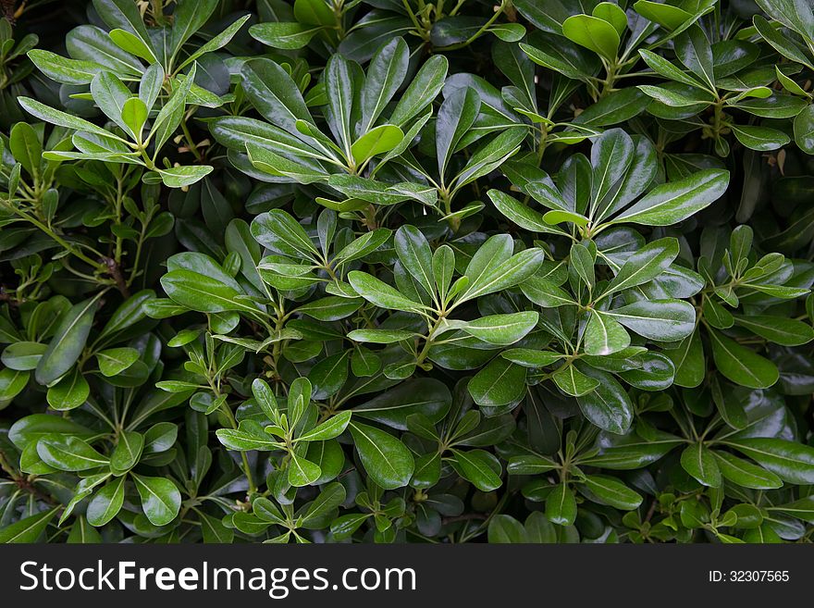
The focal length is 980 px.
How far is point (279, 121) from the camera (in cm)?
60.9
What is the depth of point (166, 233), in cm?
69.8
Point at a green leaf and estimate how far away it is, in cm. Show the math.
Location: (677, 199)
Edge pixels: (612, 222), (728, 178)
Apparent size = √((728 - 612)² + (222 - 178)²) = 124 px
Physical size ≈ 7.5 cm
Distance = focal length × physical size / apparent size = 980 × 7.5 / 124 = 59.3 cm
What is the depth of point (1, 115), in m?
0.694
